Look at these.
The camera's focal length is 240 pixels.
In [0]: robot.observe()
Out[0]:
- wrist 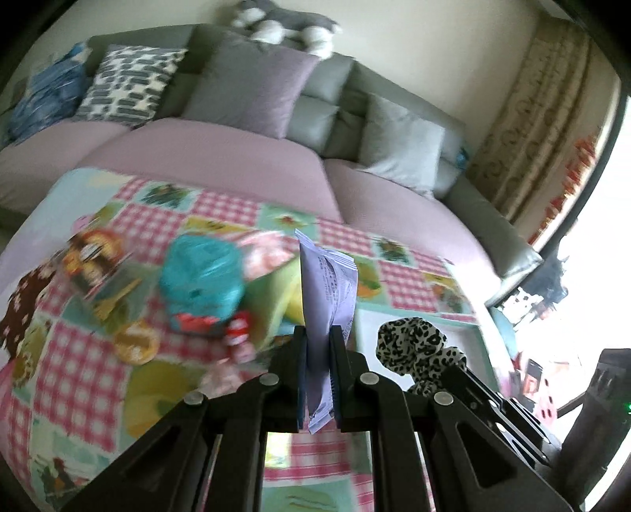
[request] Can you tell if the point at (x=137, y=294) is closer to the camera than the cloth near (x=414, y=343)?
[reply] nope
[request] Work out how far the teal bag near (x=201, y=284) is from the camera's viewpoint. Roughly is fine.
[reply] 196 millimetres
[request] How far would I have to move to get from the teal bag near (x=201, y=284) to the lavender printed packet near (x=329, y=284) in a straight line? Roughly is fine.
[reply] 131 millimetres
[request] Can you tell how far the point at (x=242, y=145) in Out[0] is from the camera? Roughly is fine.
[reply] 655 millimetres
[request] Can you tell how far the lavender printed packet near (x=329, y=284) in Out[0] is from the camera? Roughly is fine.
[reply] 120 millimetres
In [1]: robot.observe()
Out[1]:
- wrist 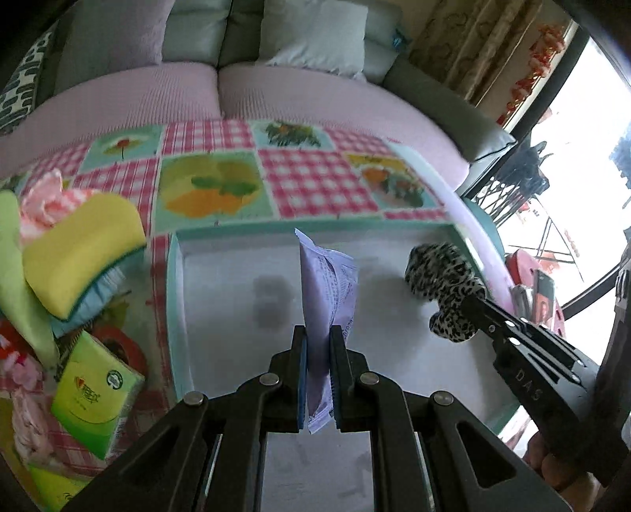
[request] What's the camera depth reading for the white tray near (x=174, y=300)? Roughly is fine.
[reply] 134 millimetres
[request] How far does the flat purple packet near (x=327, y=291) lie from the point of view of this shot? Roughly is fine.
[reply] 112 millimetres
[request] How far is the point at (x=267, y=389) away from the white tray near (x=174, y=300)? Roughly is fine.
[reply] 101 millimetres
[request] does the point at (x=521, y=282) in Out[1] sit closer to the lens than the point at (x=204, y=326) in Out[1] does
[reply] nope
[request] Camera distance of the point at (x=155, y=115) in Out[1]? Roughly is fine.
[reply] 277 millimetres
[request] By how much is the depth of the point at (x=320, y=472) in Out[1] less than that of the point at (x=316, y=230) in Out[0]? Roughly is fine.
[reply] 351 millimetres
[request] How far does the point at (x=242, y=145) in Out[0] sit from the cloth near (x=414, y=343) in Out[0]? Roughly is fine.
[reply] 721 millimetres
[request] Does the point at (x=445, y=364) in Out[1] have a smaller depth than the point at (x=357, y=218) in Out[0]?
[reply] yep
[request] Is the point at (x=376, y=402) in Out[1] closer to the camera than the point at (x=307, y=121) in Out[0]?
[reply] yep
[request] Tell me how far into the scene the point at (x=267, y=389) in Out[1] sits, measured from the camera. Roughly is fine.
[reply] 68 millimetres
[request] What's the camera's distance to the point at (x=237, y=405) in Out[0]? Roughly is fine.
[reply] 61 millimetres
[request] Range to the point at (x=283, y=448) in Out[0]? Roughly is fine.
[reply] 181 millimetres
